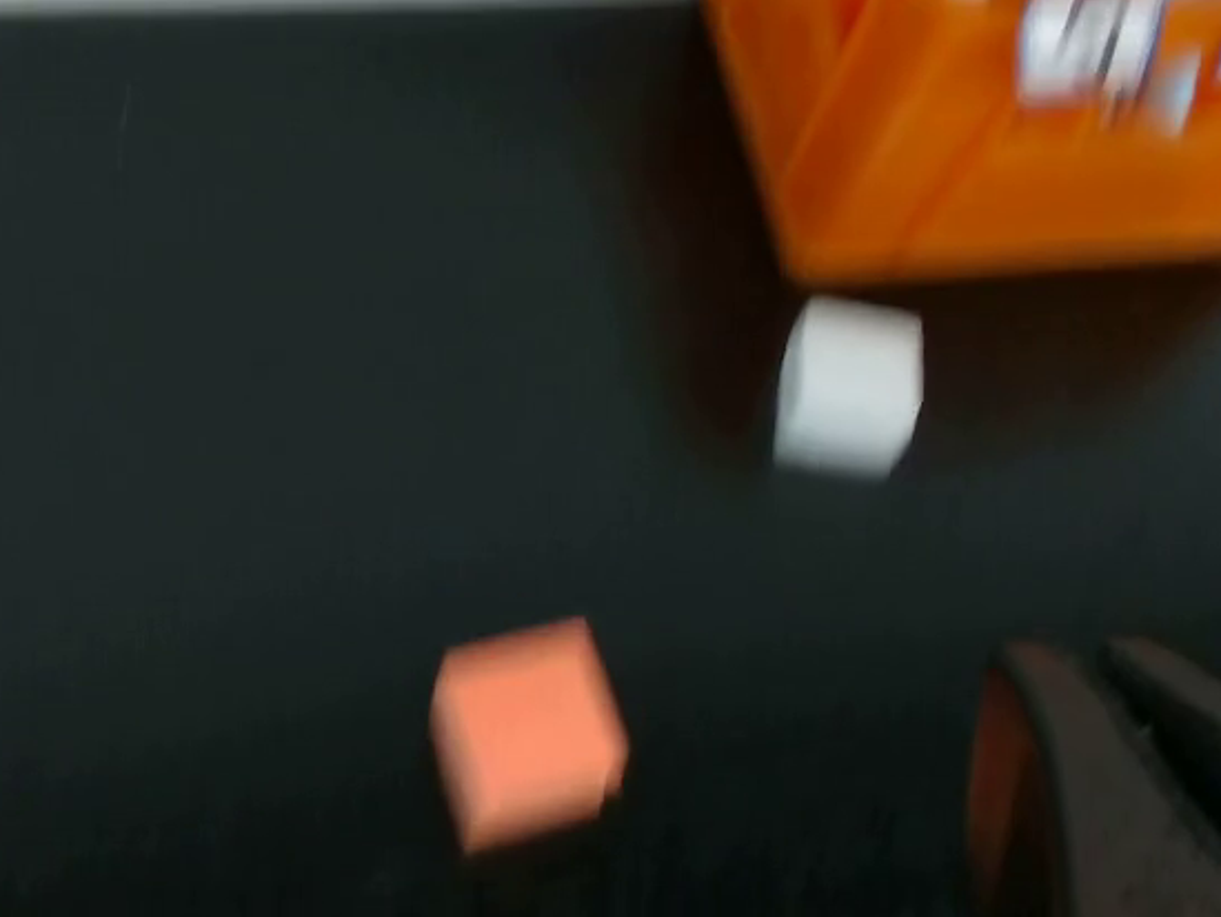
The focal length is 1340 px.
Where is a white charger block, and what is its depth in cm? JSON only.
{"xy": [849, 385], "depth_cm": 39.9}
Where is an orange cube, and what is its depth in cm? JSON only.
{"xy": [529, 738], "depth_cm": 31.9}
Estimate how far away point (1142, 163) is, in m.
0.410
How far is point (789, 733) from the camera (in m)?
0.365
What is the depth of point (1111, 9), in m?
0.338
